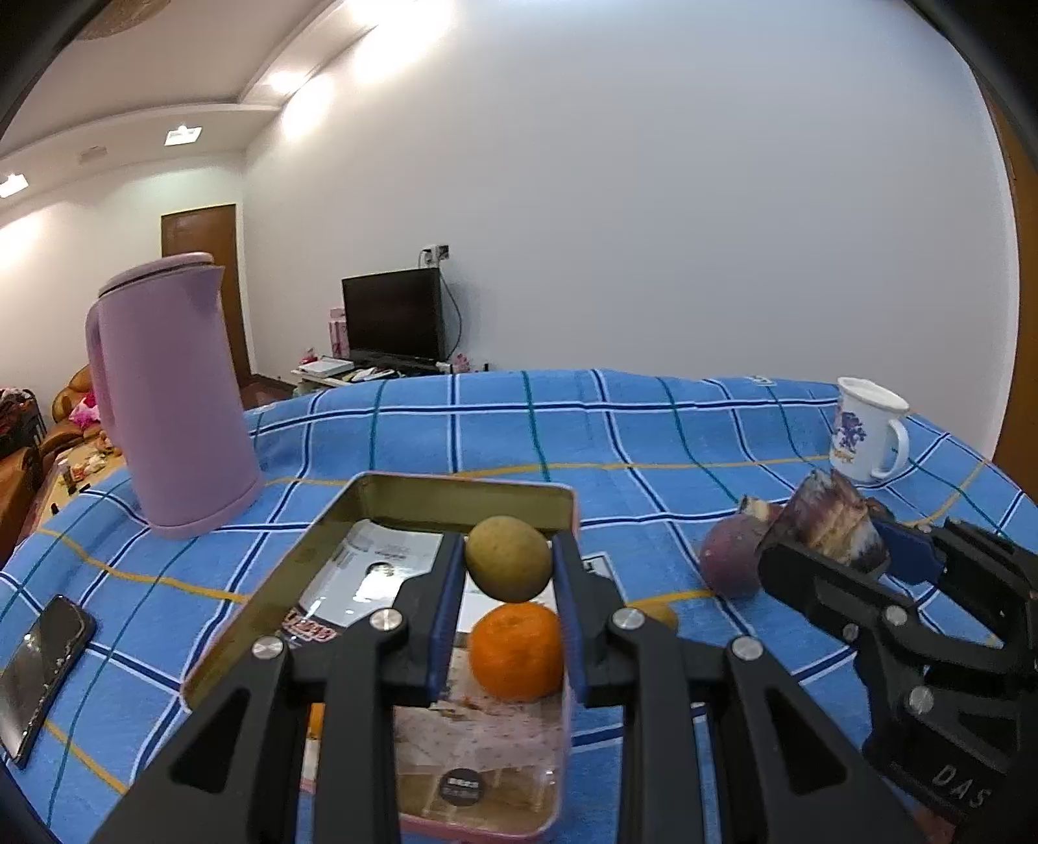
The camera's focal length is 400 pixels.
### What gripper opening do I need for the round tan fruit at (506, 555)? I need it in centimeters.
~2.4 cm.

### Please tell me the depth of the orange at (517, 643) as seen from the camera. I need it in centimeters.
~14.8 cm.

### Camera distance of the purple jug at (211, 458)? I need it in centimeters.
~26.1 cm.

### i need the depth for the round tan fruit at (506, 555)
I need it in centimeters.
~10.7 cm.

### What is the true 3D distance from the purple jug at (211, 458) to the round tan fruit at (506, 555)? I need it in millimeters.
~291 mm.

